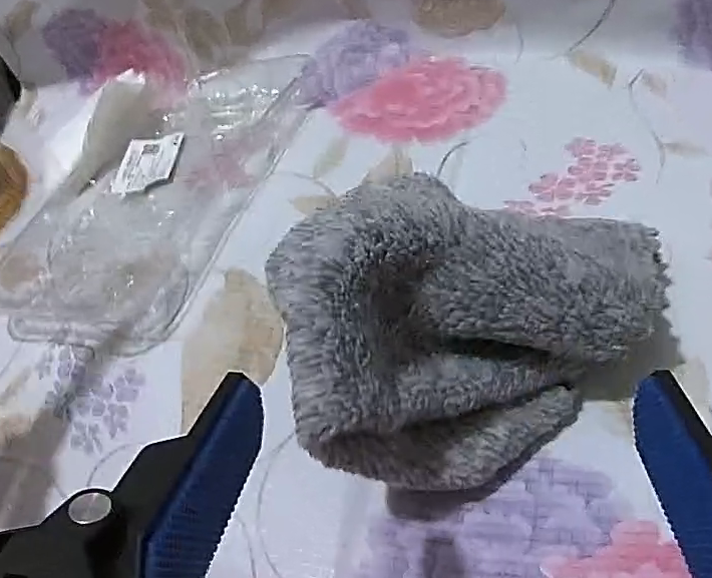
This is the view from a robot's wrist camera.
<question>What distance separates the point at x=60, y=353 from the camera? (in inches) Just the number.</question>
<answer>11</answer>
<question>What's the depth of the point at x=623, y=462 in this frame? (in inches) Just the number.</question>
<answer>7</answer>
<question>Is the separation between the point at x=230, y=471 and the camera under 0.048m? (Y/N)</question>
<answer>N</answer>
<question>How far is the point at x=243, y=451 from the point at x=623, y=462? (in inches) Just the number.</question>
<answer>5</answer>
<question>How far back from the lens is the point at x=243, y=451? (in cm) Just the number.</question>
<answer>11</answer>
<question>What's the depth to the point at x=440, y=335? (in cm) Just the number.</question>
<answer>18</answer>
